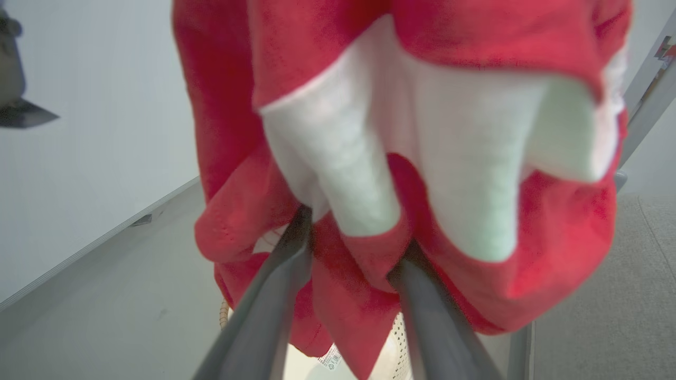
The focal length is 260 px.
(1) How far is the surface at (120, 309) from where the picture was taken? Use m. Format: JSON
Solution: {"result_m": 0.535}
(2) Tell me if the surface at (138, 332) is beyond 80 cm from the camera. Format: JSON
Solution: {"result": false}
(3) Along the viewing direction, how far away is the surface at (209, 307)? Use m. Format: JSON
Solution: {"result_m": 0.540}
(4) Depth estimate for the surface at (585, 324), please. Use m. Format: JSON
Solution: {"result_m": 0.282}
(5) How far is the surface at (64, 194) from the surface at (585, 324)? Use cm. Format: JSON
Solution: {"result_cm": 88.2}
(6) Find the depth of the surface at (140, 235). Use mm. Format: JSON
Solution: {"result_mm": 693}
